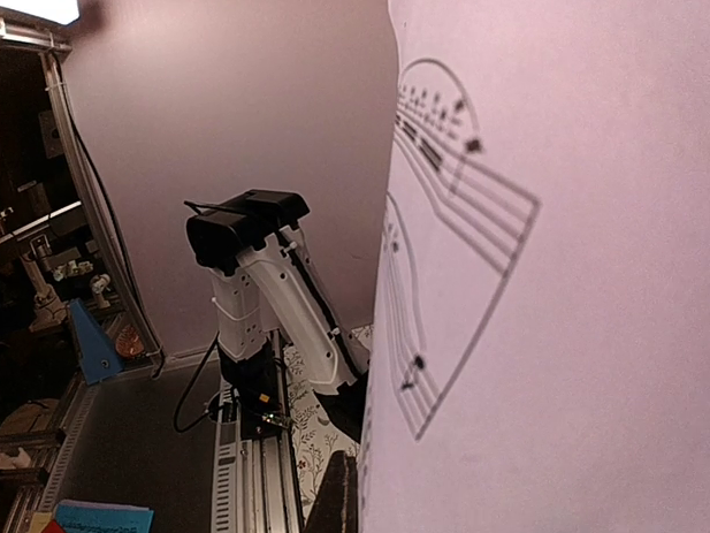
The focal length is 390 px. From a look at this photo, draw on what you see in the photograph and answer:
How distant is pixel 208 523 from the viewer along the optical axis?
1.477 ft

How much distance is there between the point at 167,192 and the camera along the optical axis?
0.70m

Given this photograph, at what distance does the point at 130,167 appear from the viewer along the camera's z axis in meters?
0.66

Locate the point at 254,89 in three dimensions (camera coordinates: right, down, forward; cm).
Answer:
(-18.5, -32.7, 65.9)

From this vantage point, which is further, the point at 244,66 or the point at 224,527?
the point at 244,66

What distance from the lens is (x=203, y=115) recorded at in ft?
2.16

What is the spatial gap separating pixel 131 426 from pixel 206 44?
0.74m

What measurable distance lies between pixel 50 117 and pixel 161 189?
351 mm

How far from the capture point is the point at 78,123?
605 millimetres

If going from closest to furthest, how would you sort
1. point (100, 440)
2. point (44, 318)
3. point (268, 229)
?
point (268, 229) < point (100, 440) < point (44, 318)

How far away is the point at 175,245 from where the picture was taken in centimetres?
74.5

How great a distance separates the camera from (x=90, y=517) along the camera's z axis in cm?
44.2

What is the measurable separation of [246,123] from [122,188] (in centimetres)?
28.3

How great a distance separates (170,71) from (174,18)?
4.11 inches

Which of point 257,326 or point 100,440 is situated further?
point 100,440

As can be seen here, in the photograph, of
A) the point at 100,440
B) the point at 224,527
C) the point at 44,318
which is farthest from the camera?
the point at 44,318

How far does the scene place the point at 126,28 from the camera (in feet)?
1.82

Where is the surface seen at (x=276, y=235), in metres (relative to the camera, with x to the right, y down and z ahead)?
(-0.078, -0.031, 0.385)

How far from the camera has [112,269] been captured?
72.3 cm

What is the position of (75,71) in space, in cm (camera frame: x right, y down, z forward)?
(-54.3, -37.8, 56.2)

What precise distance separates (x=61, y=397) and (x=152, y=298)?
380 mm

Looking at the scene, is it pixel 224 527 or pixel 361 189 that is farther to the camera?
pixel 361 189

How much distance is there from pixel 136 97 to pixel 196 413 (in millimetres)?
610
